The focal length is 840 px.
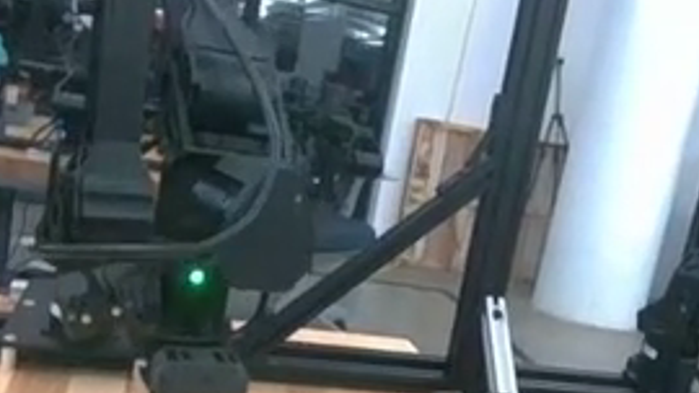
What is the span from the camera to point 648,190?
3.915 meters

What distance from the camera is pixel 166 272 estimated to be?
1.851 ft

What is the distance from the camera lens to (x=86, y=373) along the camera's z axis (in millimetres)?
720

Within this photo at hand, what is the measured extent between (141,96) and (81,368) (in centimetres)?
23.8

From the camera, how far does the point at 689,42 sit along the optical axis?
12.446ft

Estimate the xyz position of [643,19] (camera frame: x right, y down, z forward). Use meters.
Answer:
(1.353, -0.809, 3.850)

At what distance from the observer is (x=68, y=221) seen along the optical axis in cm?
68.2

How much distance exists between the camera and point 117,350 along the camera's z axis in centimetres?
73.6

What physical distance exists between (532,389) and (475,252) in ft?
0.545

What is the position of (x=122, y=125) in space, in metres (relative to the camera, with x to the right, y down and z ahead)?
(-0.182, -0.056, 0.707)

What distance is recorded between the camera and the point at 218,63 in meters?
0.553

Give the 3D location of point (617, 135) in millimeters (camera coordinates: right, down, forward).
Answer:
(1276, -285, 3943)

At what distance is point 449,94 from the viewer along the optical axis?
4641 mm

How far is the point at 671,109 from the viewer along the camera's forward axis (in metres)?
3.844

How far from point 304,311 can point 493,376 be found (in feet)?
0.609
